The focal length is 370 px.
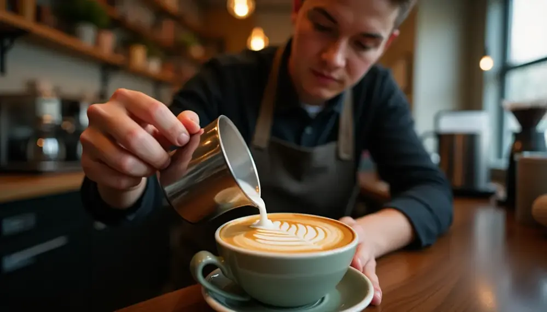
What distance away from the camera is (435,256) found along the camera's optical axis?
78 cm

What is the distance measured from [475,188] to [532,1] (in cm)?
190

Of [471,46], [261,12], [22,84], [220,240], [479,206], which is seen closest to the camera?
[220,240]

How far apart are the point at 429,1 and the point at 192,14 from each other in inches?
108

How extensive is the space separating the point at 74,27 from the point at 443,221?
2.34 metres

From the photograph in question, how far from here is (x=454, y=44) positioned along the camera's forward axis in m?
3.19

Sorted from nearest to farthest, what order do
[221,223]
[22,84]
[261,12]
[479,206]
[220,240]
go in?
[220,240] < [221,223] < [479,206] < [22,84] < [261,12]

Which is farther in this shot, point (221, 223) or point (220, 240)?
point (221, 223)

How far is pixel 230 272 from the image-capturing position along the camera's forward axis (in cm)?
49

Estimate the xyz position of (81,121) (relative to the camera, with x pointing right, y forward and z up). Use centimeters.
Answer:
(-113, 215, 20)

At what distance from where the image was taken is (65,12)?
7.13 feet

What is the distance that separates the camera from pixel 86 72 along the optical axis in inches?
104

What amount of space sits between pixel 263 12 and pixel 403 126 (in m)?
3.94

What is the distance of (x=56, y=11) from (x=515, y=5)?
3.22 m

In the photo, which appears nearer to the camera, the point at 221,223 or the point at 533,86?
the point at 221,223

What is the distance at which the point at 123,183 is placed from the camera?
2.12ft

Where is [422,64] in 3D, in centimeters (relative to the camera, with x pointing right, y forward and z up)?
(132, 327, 81)

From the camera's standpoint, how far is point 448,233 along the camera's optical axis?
978 millimetres

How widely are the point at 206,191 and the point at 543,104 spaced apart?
1316mm

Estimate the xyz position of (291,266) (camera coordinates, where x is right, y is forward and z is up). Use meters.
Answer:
(0.02, 0.43, -0.13)

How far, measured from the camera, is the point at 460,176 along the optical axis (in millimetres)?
1637

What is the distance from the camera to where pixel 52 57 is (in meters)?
2.29
